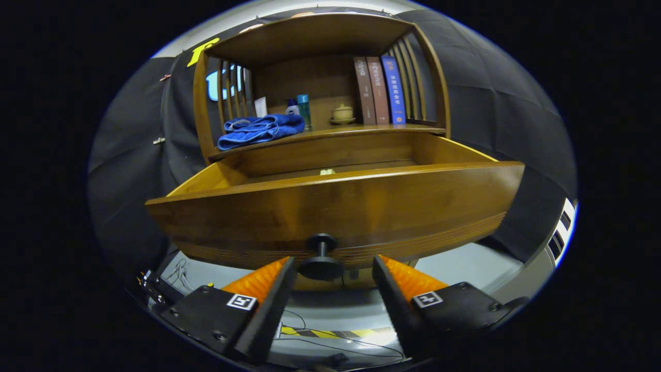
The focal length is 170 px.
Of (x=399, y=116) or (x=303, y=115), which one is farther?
(x=303, y=115)

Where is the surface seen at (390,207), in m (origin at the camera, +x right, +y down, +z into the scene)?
(0.050, 0.015, 0.144)

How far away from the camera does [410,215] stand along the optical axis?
0.149 metres

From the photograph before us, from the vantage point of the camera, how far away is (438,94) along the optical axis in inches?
9.68

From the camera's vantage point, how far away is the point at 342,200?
0.460 feet

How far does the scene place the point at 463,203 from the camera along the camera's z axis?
144mm

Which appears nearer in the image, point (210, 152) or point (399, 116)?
point (210, 152)

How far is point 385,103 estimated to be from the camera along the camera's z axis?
1.352 feet

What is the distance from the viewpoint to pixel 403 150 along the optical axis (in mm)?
383

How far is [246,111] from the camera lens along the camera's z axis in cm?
46.1

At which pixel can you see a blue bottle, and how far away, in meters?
(303, 110), 0.494 meters

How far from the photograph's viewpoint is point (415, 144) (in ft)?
1.208

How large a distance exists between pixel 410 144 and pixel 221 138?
458 millimetres

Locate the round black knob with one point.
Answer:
(321, 261)

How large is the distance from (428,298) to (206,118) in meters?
0.474

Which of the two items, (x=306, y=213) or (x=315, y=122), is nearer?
(x=306, y=213)

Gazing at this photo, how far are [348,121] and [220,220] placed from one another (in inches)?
19.47

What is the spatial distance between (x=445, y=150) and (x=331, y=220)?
0.273 meters

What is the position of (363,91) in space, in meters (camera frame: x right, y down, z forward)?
(0.083, -0.333, 0.397)

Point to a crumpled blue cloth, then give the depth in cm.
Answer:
(261,129), 31.8 cm

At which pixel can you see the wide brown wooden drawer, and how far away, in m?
(335, 206), 0.143 m

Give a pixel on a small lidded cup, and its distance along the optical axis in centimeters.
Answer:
[343, 112], 48.6 centimeters
